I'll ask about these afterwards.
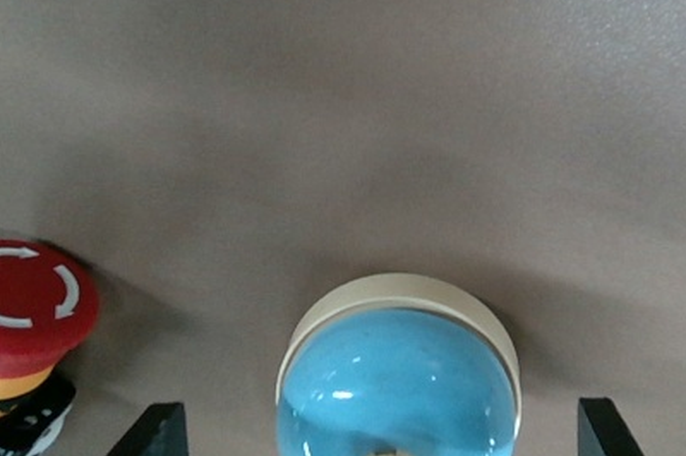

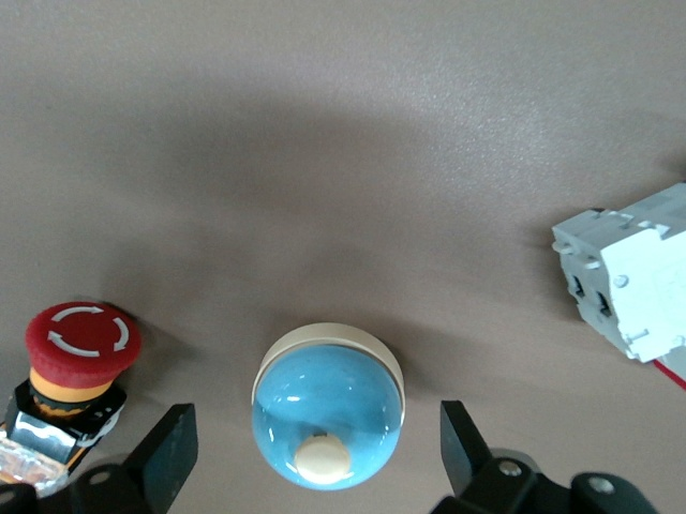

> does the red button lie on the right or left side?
left
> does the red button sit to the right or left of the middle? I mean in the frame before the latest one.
left
